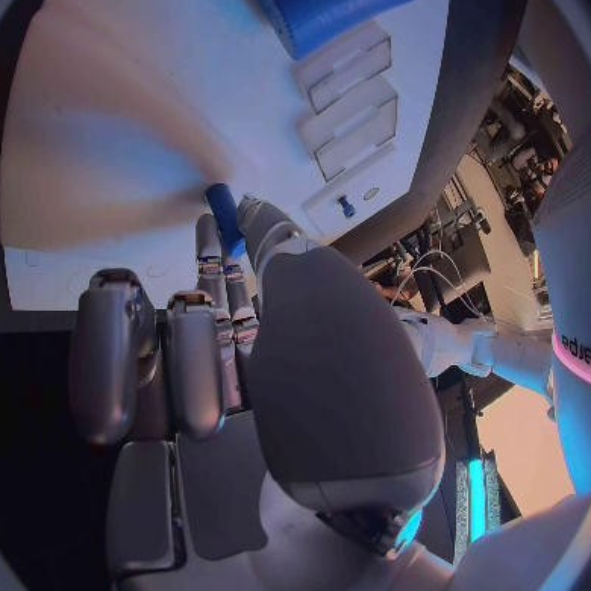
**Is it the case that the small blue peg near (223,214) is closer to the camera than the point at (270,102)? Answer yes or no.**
No.

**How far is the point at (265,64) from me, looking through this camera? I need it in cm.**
7.5 cm.

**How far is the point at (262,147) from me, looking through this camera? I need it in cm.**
12.1 cm.

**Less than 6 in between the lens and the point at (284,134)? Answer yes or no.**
Yes.

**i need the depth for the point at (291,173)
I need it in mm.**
157 mm.

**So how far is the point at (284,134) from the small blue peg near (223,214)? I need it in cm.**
5.9 cm.

